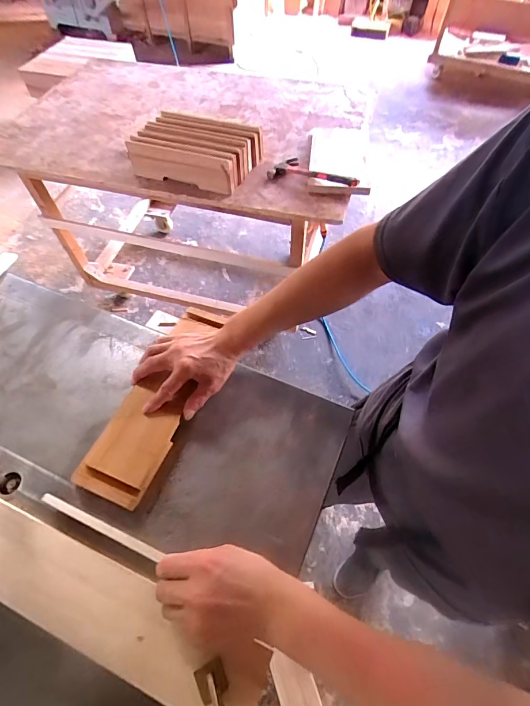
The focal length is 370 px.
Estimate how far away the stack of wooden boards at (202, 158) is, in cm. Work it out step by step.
Edge pixels: (125, 142), (259, 164)
Physical size ≈ 39.0 cm
Apparent size = √((259 - 125)² + (164 - 142)²) = 136 px
Distance from the camera = focal length × physical size / apparent size = 370 × 39.0 / 136 = 106.1 cm
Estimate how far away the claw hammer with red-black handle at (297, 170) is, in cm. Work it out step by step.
Edge pixels: (268, 171), (359, 182)
Physical size ≈ 25.8 cm
Apparent size = √((359 - 268)² + (182 - 171)²) = 92 px
Distance from the camera = focal length × physical size / apparent size = 370 × 25.8 / 92 = 103.8 cm
